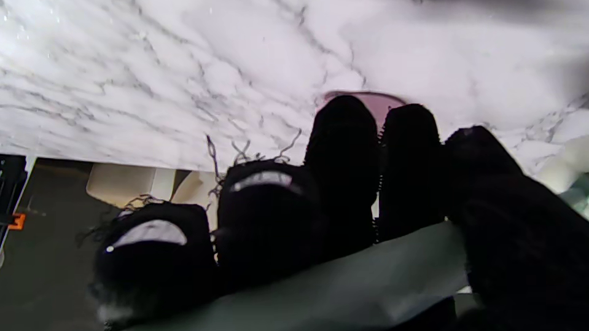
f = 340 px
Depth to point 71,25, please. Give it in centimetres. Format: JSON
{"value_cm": 19}

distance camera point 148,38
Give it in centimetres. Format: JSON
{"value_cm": 19}

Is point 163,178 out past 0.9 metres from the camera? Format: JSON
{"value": false}

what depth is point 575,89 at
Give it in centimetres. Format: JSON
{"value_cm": 18}

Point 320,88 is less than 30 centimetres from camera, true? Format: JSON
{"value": true}

